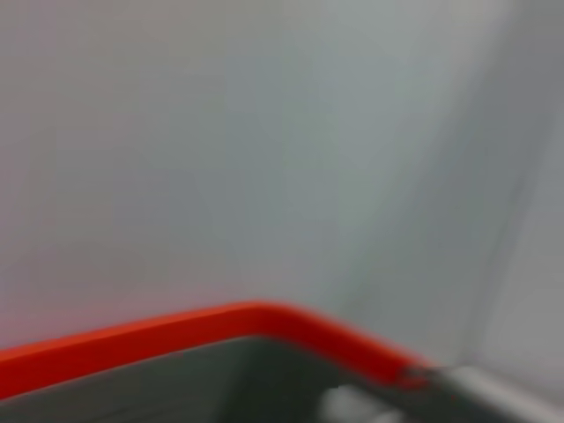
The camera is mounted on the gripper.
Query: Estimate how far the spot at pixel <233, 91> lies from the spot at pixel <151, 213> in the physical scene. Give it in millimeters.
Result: 98 mm
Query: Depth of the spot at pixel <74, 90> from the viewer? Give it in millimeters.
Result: 275 mm
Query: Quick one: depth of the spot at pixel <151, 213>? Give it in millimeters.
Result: 336 mm
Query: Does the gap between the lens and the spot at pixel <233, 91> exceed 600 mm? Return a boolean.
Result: false
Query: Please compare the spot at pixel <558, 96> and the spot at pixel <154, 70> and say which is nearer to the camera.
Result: the spot at pixel <154, 70>
